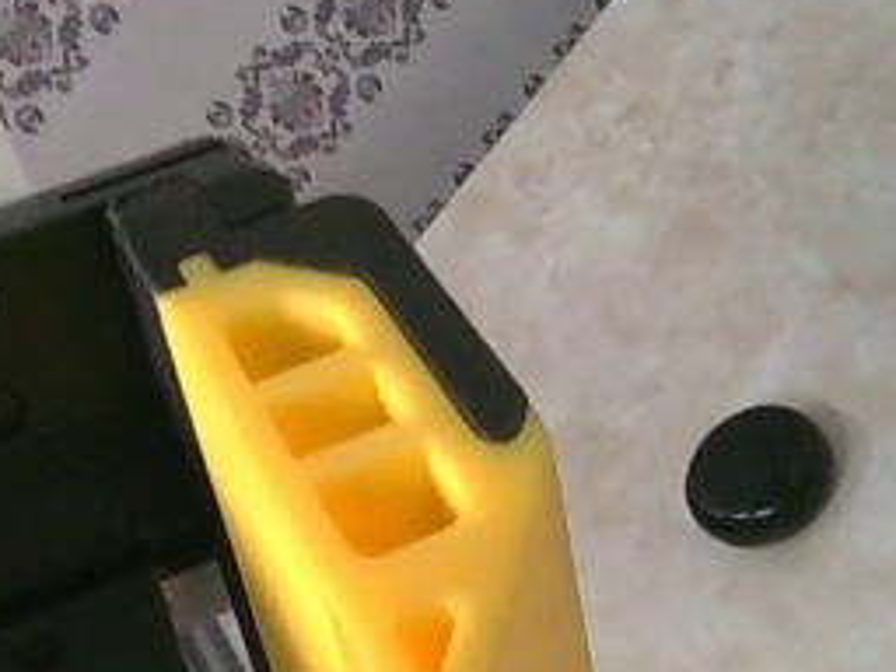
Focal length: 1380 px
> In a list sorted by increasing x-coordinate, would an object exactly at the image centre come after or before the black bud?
before
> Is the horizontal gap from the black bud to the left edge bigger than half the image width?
yes
